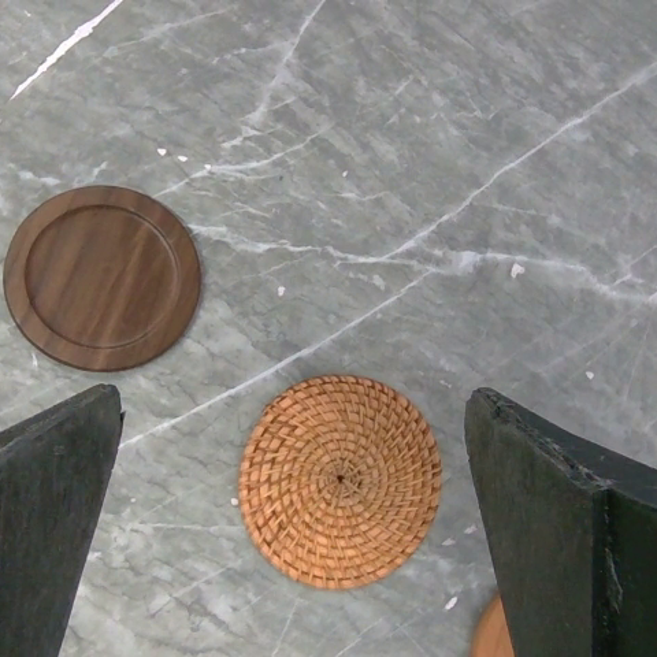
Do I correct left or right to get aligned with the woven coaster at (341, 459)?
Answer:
That's right.
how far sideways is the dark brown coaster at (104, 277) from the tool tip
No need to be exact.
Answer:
It comes to 10 centimeters left.
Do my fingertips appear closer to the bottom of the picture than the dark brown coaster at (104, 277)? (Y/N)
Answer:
Y.
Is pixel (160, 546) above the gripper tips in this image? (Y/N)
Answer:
N.
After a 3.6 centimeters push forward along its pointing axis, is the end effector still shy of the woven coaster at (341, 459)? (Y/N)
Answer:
Y
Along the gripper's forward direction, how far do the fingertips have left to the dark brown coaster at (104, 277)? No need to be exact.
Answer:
12 centimeters along the approach axis.
